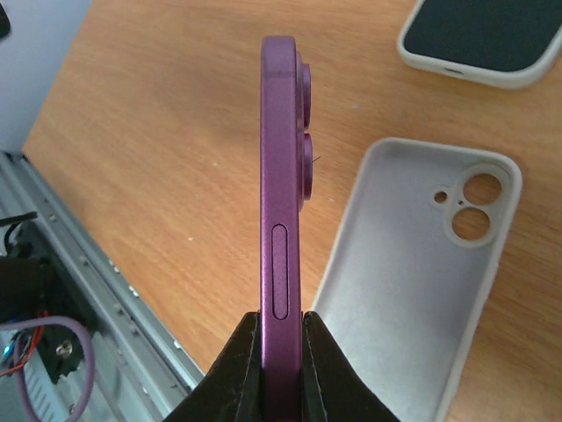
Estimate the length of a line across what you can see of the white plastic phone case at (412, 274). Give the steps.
Actual size ≈ 7.7 cm
Endpoints: (333, 247), (484, 299)
Size in pixels = √((484 − 333)² + (299 − 247)²) = 160 px
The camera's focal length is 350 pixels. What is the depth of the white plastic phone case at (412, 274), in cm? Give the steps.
Depth = focal length × actual size / size in pixels = 350 × 7.7 / 160 = 16.8 cm
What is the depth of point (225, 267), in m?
0.242
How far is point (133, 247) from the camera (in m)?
0.301
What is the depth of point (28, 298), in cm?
31.9
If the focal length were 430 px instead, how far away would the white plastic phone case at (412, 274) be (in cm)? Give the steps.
Depth = focal length × actual size / size in pixels = 430 × 7.7 / 160 = 20.7 cm
